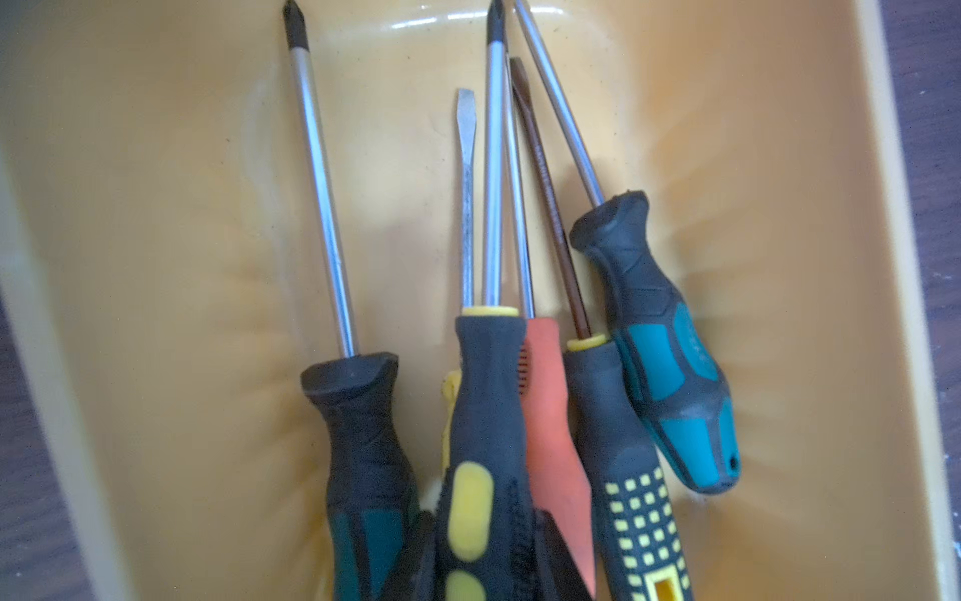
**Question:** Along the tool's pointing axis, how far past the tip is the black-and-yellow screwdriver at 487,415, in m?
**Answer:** 0.005 m

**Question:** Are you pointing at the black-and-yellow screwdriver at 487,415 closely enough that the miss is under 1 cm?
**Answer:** no

